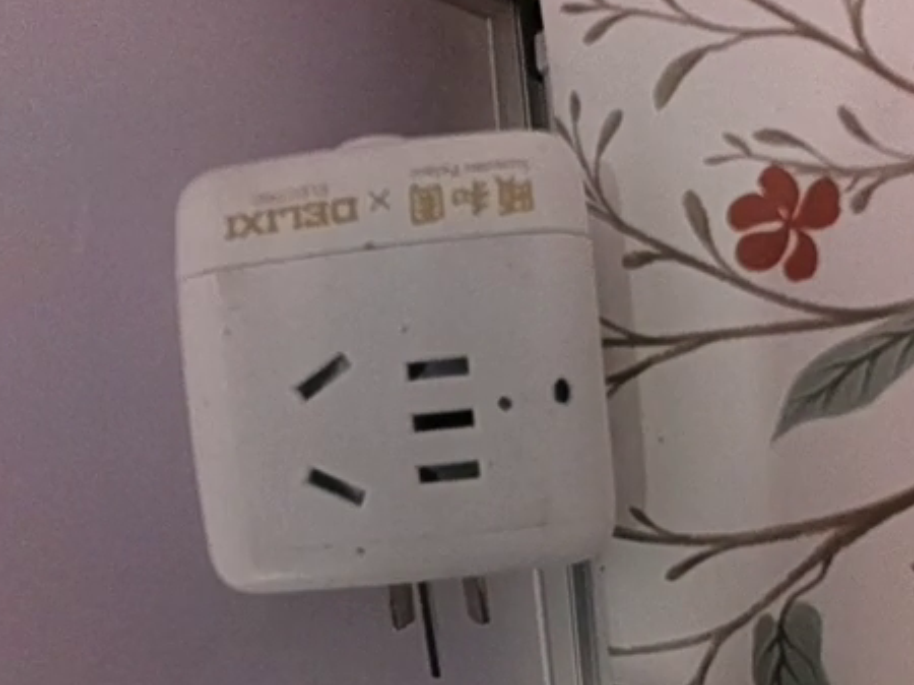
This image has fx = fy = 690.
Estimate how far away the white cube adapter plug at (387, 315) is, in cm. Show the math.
Real span: about 5.8 cm
Edges: (372, 138), (412, 583)
Span in pixels = sqrt((412 - 372)^2 + (583 - 138)^2) = 447 px
Depth = focal length * real span / span in pixels = 690 * 5.8 / 447 = 9.0 cm
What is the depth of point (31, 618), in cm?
8.8
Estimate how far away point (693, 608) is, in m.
0.10
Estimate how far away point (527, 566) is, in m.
0.09
